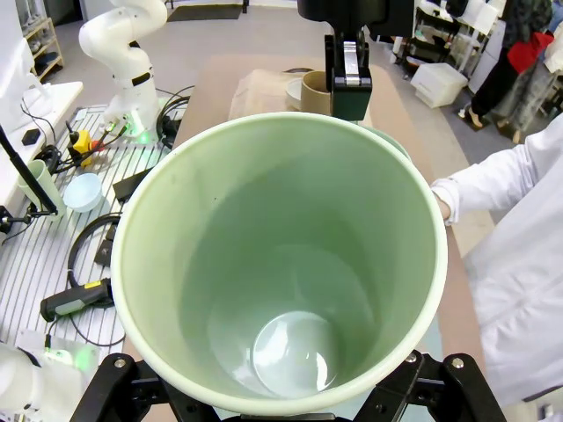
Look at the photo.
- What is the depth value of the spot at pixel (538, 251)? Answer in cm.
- 37 centimetres
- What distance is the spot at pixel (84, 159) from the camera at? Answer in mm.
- 795 millimetres
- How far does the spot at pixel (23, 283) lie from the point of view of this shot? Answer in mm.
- 588 millimetres
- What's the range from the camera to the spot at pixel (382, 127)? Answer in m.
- 0.76 metres
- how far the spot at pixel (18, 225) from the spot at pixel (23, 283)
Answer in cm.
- 19 centimetres
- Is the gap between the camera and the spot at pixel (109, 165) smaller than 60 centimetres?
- no
